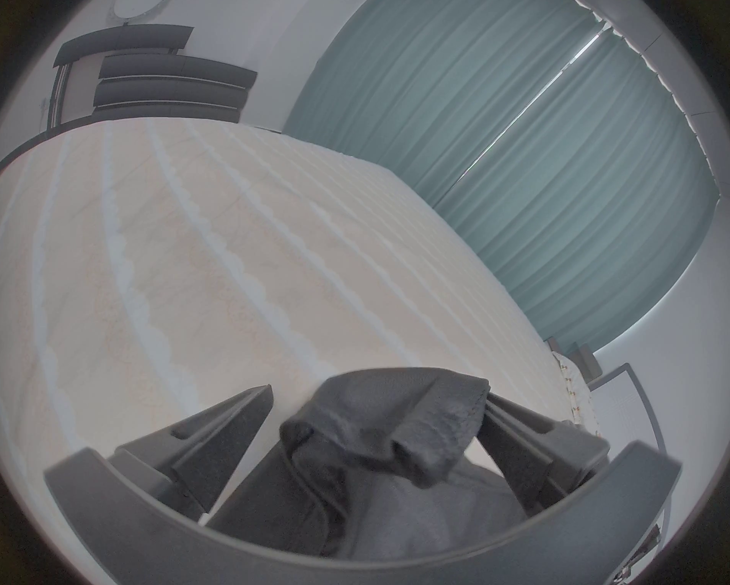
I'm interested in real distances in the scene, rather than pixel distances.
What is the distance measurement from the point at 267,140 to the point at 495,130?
4.284 ft

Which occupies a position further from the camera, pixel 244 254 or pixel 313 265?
pixel 313 265

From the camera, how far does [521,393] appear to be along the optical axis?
309mm

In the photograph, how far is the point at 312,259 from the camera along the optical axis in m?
0.20

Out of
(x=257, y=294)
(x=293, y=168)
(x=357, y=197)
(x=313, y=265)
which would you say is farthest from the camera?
(x=357, y=197)

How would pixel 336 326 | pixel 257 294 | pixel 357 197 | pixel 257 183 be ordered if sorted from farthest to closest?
pixel 357 197, pixel 257 183, pixel 336 326, pixel 257 294

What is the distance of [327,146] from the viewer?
1409 millimetres

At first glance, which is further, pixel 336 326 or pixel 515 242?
pixel 515 242

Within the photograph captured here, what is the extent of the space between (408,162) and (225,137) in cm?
124.8

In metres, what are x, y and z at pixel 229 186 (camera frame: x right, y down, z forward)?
(-0.159, -0.125, 0.187)

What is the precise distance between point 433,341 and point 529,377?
405 millimetres

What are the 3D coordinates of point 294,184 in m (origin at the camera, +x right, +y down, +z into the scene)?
(-0.109, -0.169, 0.276)

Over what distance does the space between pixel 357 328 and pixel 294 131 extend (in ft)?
6.93

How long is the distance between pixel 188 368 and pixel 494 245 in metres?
1.47

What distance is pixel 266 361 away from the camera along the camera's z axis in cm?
11.5

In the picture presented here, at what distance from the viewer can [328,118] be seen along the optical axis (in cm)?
129.6

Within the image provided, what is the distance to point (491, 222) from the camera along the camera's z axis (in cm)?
110.2

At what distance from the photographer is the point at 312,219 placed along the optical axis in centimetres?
24.1

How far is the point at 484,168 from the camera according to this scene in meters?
0.99

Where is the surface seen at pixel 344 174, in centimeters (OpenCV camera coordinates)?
(-5.2, -30.5, 46.4)

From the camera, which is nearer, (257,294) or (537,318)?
(257,294)

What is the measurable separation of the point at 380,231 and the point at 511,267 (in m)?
1.24

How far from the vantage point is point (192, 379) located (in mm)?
82
